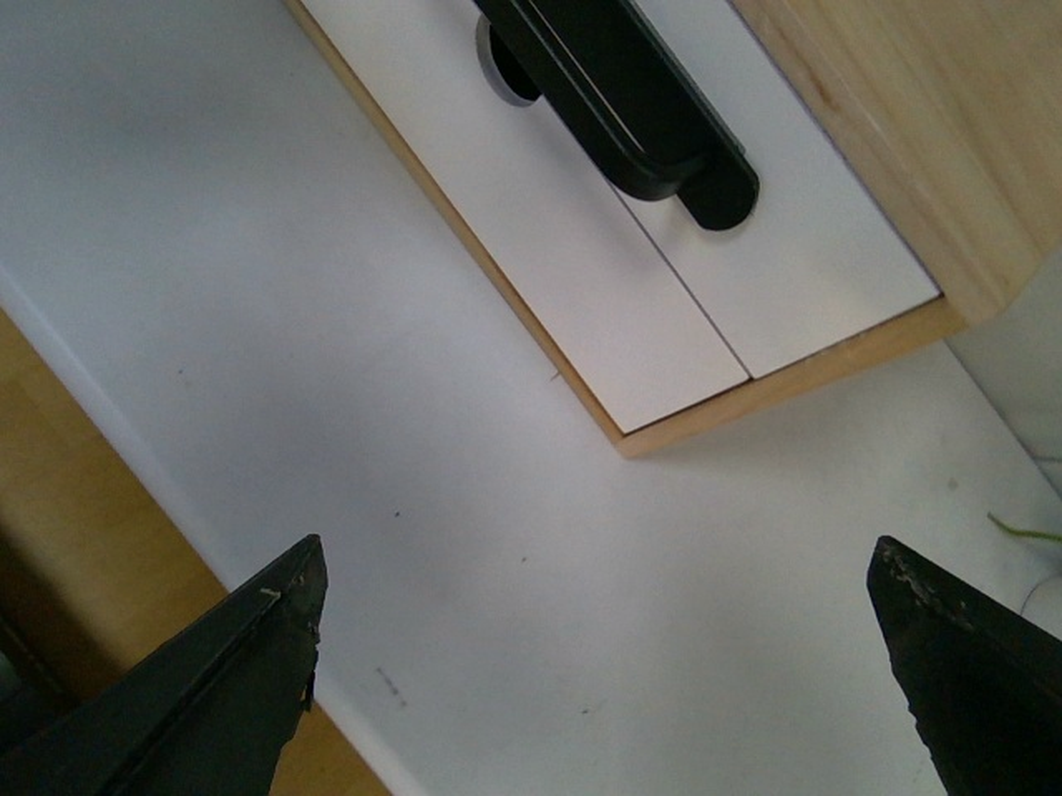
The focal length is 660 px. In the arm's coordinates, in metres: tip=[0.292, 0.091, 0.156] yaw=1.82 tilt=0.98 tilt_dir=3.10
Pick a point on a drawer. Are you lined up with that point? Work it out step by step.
Drawer: at (815, 249)
Where the gripper would land if lowered straight down: (342, 635)
Offset right in the picture: about 0.104 m
Offset up in the picture: about 0.112 m
Picture right, in the arm's axes = (cos(yaw), sin(yaw)) = (cos(1.82), sin(1.82)) = (-0.247, 0.969)
Picture up, in the arm's axes = (-sin(yaw), cos(yaw)) = (-0.969, -0.247)
Move = offset right * picture right + offset up * picture up = 0.104 * (-0.247, 0.969) + 0.112 * (-0.969, -0.247) = (-0.134, 0.073) m
Goal = tip + move = (0.292, 0.091) + (-0.134, 0.073) = (0.158, 0.164) m
Length of the move = sqrt((-0.134)^2 + 0.073^2) = 0.153 m
Lined up (within 0.02 m)? 0.153 >= 0.02, so no
